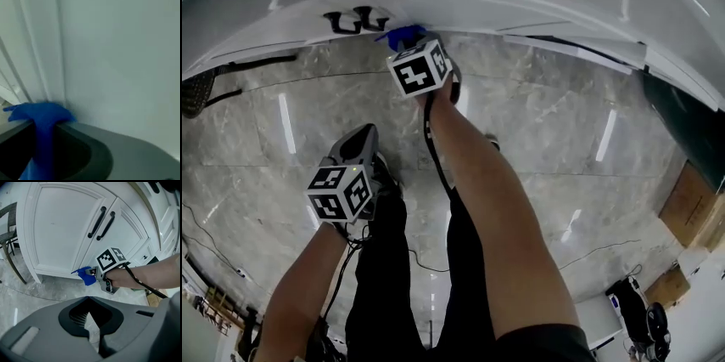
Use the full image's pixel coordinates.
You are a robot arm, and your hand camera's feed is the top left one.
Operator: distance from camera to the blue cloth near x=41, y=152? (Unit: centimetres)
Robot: About 10.0 centimetres.
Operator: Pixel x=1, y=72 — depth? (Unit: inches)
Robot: About 4.3 inches.
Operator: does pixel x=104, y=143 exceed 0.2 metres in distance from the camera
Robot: No.
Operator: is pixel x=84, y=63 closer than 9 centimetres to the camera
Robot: Yes.
